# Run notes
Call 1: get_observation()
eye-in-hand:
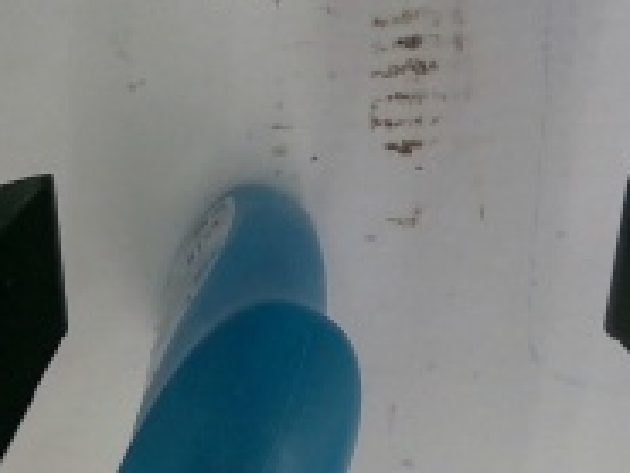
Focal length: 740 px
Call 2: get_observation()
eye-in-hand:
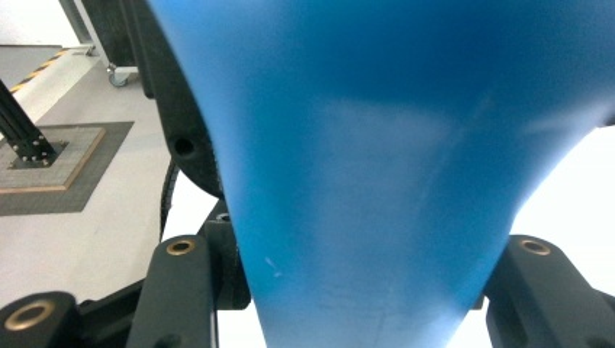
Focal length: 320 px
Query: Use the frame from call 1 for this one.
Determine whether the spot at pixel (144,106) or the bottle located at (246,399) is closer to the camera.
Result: bottle located at (246,399)
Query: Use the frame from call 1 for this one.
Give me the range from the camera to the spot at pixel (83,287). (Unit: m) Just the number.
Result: 0.329
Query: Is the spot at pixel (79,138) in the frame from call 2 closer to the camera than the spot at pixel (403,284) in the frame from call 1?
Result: No.
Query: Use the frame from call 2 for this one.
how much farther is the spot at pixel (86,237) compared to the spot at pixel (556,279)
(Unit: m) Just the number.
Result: 0.950
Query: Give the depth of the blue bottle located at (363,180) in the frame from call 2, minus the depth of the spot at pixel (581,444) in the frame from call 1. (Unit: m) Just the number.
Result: -0.333
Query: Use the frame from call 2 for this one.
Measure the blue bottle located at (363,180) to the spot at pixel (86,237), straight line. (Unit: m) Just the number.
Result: 1.225
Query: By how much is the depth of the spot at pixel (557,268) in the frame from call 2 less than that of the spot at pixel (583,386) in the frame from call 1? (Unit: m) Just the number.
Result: 0.303
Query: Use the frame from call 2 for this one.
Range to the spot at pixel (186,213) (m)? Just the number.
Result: 0.329
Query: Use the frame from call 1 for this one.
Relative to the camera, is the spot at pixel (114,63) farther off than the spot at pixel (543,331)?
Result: No.
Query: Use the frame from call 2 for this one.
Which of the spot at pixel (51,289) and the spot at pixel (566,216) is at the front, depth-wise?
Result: spot at pixel (566,216)
